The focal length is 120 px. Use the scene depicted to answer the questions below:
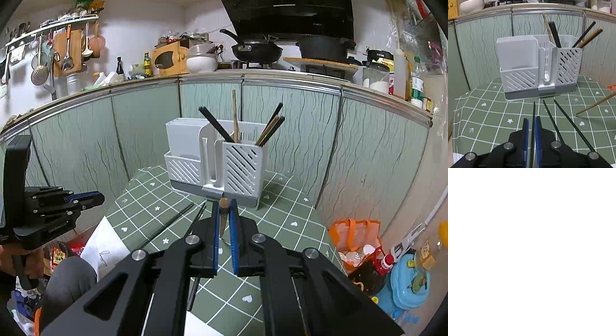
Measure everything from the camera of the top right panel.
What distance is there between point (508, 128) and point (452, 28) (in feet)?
2.771

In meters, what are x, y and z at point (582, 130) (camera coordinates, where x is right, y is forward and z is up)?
(0.130, 0.275, -0.115)

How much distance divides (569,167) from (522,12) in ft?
2.538

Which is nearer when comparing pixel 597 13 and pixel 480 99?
pixel 480 99

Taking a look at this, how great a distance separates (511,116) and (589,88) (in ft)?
1.013

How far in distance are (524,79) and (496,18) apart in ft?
1.876

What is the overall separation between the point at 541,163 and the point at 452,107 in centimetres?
93.3

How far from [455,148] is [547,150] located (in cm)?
31.8

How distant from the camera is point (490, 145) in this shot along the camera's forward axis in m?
0.242

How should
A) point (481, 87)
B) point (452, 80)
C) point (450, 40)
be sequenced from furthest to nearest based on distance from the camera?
1. point (452, 80)
2. point (450, 40)
3. point (481, 87)

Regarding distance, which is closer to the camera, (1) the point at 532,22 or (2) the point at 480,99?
(2) the point at 480,99

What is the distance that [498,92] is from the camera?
1.356ft

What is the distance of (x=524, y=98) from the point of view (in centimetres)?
37.7

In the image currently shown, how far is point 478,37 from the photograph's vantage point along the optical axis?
2.459ft

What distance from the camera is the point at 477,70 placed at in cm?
89.9

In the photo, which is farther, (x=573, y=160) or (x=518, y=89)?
(x=518, y=89)

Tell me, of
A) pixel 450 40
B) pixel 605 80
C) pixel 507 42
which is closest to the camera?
pixel 507 42

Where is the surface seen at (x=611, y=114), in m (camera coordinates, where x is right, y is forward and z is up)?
(0.249, 0.310, -0.091)

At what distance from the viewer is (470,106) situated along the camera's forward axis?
0.345 metres

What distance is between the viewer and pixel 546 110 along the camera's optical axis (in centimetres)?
33.7

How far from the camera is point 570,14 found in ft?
2.061

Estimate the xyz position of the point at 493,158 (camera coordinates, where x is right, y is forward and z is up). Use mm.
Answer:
(-23, 60, -44)

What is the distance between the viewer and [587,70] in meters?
0.799
